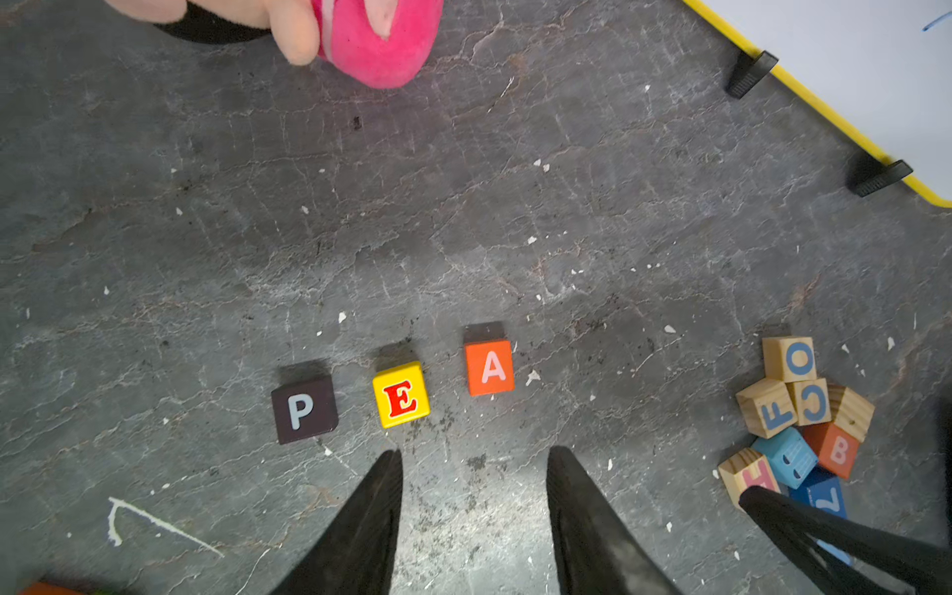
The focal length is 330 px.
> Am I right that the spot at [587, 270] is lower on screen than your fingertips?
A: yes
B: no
B: no
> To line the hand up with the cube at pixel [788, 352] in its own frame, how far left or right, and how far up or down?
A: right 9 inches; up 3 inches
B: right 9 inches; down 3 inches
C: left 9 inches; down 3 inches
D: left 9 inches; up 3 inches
B: right 9 inches; down 3 inches
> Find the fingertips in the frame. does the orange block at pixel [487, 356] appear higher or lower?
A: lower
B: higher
B: higher
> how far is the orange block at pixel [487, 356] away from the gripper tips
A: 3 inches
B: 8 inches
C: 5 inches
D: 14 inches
C: 5 inches
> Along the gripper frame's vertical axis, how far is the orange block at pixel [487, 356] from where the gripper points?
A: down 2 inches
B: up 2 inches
A: down 2 inches
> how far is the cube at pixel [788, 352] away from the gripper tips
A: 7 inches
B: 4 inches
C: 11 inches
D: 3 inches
C: 11 inches
